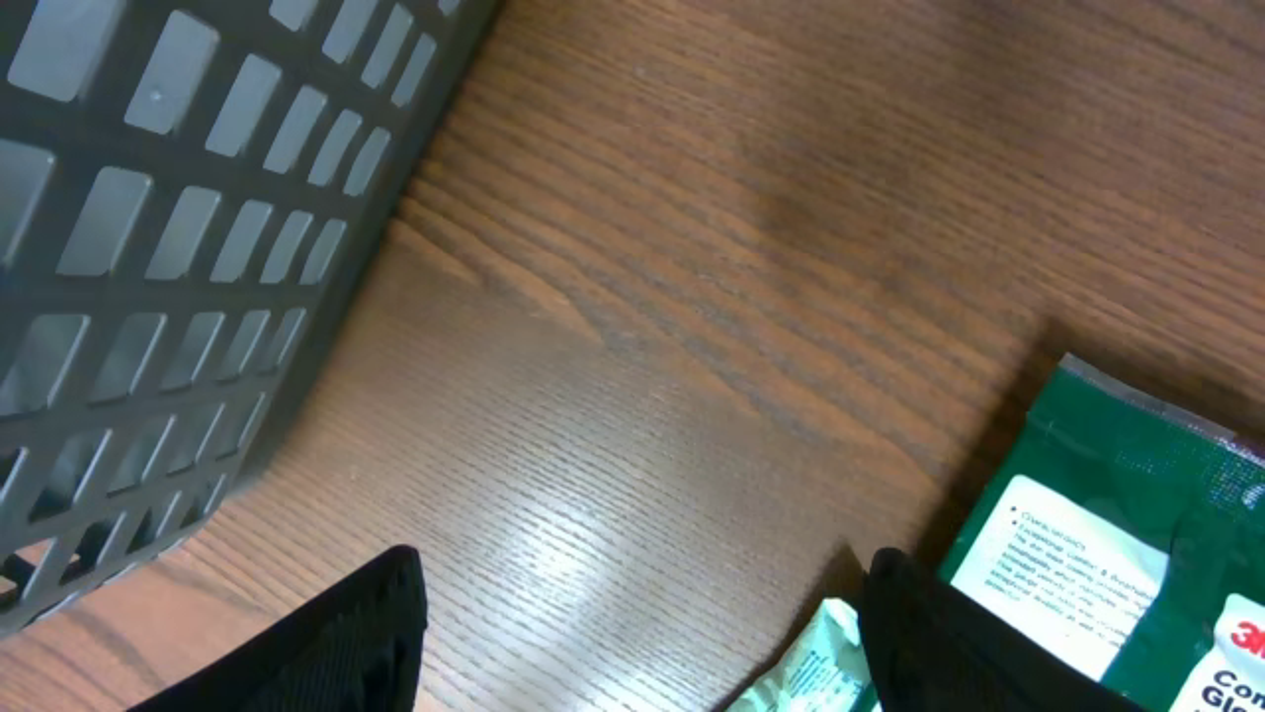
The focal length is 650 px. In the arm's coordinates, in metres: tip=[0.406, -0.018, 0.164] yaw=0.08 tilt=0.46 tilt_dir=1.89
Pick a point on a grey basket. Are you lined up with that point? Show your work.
Grey basket: at (218, 121)
Going straight down, the gripper lands at: (684, 434)
Offset right in the picture ≈ -0.108 m
Offset up in the picture ≈ 0.090 m
Picture right, in the arm's axes = (cos(yaw), sin(yaw)) = (cos(0.08), sin(0.08)) = (0.997, 0.080)
Picture up, in the arm's axes = (-sin(yaw), cos(yaw)) = (-0.080, 0.997)
Move = offset right × picture right + offset up × picture up = -0.108 × (0.997, 0.080) + 0.090 × (-0.080, 0.997) = (-0.115, 0.081) m
New position = tip + move = (0.406, -0.018) + (-0.115, 0.081) = (0.291, 0.063) m
Length of the move = √((-0.115)² + 0.081²) = 0.141 m
Lined up (within 0.02 m)? 0.141 ≥ 0.02, so no
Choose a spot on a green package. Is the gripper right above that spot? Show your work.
Green package: at (1109, 552)
Going straight down, the gripper lands at: (684, 434)
Offset right in the picture ≈ 0.141 m
Offset up in the picture ≈ -0.030 m
Picture right, in the arm's axes = (cos(yaw), sin(yaw)) = (cos(0.08), sin(0.08)) = (0.997, 0.080)
Picture up, in the arm's axes = (-sin(yaw), cos(yaw)) = (-0.080, 0.997)
Move = offset right × picture right + offset up × picture up = 0.141 × (0.997, 0.080) + (-0.030) × (-0.080, 0.997) = (0.143, -0.019) m
New position = tip + move = (0.406, -0.018) + (0.143, -0.019) = (0.549, -0.037) m
Length of the move = √(0.143² + (-0.019)²) = 0.144 m
Lined up (within 0.02 m)? 0.144 ≥ 0.02, so no
